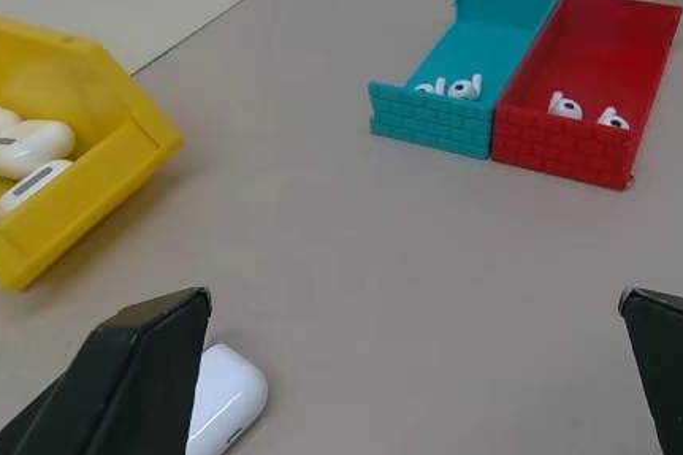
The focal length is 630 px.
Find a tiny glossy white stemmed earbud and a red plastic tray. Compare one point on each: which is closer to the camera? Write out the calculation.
Tiny glossy white stemmed earbud: pixel (558, 99), depth ≈ 34.6 cm
Red plastic tray: pixel (601, 51), depth ≈ 38.6 cm
Comparison: 34.6 < 38.6
Closer to the camera: tiny glossy white stemmed earbud
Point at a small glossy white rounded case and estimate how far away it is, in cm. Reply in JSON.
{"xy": [232, 389], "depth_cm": 23.3}
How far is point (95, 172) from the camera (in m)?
0.289
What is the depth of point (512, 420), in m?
0.233
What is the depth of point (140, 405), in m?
0.072
